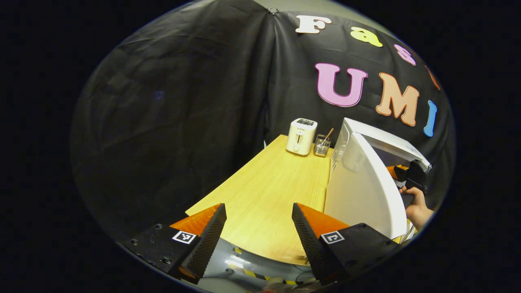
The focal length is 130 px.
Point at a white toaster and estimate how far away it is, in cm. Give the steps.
Position in the image: (301, 136)
Opposite edges: (288, 133), (313, 139)
Size in the image = sqrt((313 - 288)^2 + (139 - 133)^2) = 26 px
Actual size: about 12.3 cm
Distance = focal length * actual size / size in the image = 130 * 12.3 / 26 = 61.5 cm
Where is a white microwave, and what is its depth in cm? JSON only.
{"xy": [358, 191], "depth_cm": 16.7}
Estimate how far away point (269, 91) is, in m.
0.787
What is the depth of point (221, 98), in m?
0.458
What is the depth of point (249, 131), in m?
0.807
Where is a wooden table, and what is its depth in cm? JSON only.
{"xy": [264, 195], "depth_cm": 36.3}
